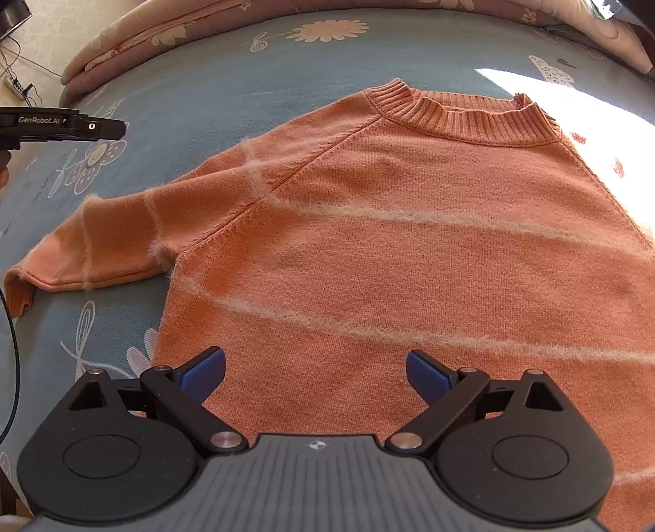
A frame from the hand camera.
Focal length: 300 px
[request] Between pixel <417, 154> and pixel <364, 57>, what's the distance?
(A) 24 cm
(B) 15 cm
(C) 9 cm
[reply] (A) 24 cm
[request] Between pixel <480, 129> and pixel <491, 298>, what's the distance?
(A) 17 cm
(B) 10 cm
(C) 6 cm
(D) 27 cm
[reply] (A) 17 cm
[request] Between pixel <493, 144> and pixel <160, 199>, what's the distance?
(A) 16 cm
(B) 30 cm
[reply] (B) 30 cm
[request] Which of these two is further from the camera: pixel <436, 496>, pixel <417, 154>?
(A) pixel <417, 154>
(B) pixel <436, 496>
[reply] (A) pixel <417, 154>
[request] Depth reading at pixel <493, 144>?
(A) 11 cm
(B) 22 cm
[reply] (B) 22 cm
